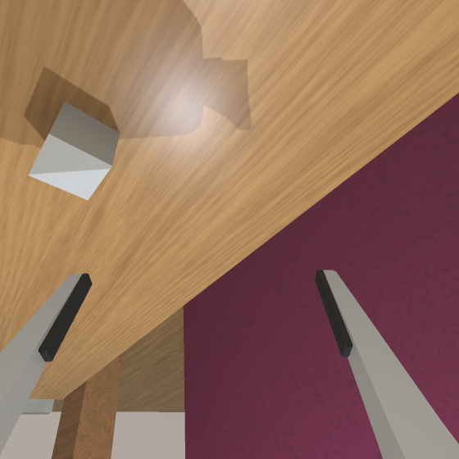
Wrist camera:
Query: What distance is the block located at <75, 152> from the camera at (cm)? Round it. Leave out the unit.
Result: 16
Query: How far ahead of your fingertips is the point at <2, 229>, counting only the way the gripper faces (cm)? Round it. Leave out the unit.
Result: 12
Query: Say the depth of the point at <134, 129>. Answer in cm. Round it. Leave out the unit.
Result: 19
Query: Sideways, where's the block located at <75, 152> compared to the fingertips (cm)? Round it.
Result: left: 7
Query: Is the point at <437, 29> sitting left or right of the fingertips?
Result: right
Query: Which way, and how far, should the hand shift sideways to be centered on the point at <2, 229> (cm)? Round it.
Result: left: 17
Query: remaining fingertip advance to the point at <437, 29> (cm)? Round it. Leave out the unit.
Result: 11
